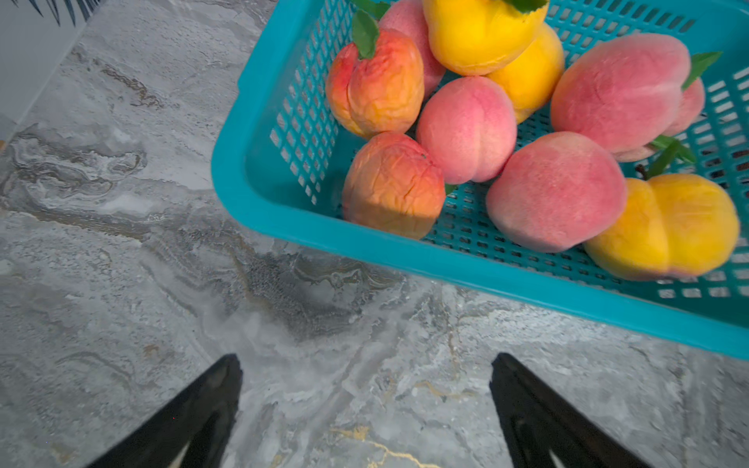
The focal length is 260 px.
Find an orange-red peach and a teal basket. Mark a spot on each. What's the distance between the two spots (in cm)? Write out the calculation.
Orange-red peach: at (393, 187), depth ≈ 15.9 cm
Teal basket: at (284, 151), depth ≈ 15.5 cm
Offset in the image plane ≈ 6.7 cm
Depth offset = 15.9 − 15.5 = 0.4 cm
Distance = √(offset in the image plane² + depth offset²) = √(6.7² + 0.4²) = 6.7 cm
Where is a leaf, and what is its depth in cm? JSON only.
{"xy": [365, 31], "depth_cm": 16.9}
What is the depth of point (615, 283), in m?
0.226
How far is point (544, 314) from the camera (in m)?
0.214
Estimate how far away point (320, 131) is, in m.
0.198
